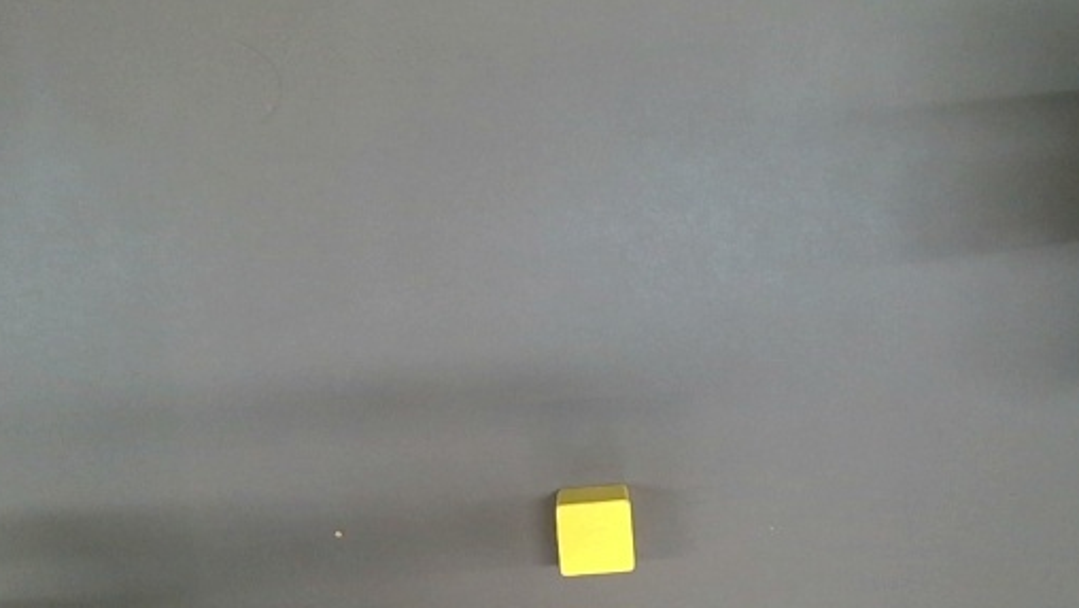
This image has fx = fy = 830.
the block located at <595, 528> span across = 0.052 metres
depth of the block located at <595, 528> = 0.547 metres
